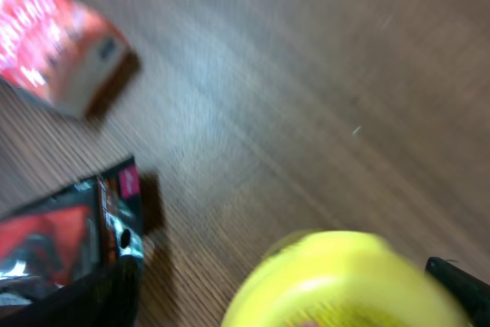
(1) Compute the x-y correction (end-effector frame, no approach) needed to point the gripper at the small red packet at 61,49. I need it in centimeters.
Solution: left: 10.7, up: 6.2
(2) how far is the yellow bottle at 333,281 off the gripper centerline, left or right (centimeters)?
Solution: right: 1.1
(3) Estimate how much forward motion is left before the fingertips draw level with the small red packet at 61,49. I need it in centimeters. Number only.
Solution: 7.9
